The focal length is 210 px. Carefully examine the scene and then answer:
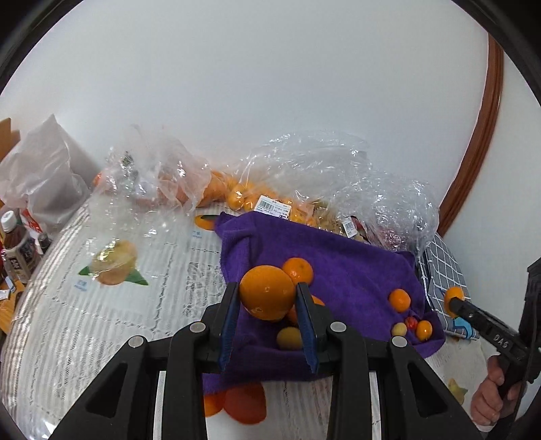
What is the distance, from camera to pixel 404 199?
37.0 cm

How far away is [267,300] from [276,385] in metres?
0.117

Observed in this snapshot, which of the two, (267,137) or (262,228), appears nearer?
(262,228)

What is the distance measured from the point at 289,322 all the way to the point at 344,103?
1.388 ft

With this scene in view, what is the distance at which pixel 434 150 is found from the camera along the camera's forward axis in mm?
457

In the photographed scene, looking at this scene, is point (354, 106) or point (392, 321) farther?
point (354, 106)

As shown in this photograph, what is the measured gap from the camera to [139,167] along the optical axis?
0.242 metres

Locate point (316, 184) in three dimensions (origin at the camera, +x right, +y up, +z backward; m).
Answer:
(0.090, 0.070, -0.403)

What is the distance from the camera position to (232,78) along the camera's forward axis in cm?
32.4

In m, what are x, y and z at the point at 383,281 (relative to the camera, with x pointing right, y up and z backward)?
(0.205, -0.108, -0.326)

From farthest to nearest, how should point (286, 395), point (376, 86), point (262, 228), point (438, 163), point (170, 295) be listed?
point (438, 163)
point (376, 86)
point (262, 228)
point (170, 295)
point (286, 395)

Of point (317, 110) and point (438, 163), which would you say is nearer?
point (317, 110)

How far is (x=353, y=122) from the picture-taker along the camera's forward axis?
0.401 meters

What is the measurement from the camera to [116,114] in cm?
30.7

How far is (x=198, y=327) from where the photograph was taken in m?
0.072

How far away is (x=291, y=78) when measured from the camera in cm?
33.9

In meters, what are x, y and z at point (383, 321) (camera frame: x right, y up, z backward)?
(0.167, -0.145, -0.244)

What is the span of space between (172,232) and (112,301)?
12.9cm

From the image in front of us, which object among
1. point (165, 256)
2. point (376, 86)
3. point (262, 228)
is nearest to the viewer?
point (165, 256)

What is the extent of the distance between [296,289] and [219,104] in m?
0.371

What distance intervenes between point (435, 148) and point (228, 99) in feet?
1.916

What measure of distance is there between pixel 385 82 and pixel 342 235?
0.375m

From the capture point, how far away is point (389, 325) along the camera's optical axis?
0.241m
